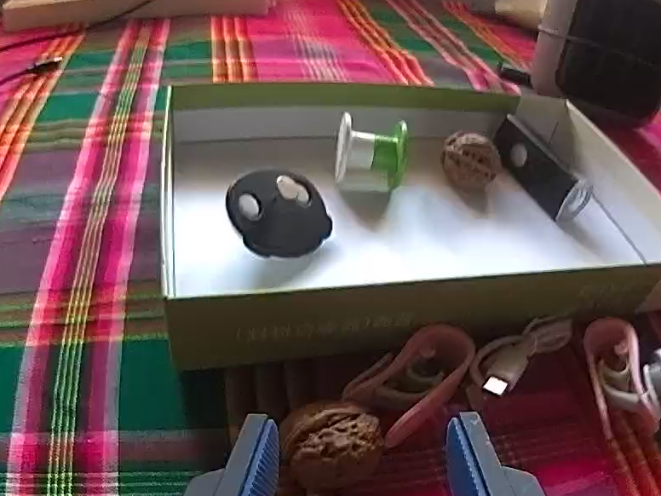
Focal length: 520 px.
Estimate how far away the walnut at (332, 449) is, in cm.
14.9
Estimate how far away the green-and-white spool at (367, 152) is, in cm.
23.4
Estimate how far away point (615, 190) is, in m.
0.270
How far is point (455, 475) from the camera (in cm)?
10.7
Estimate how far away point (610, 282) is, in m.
0.193
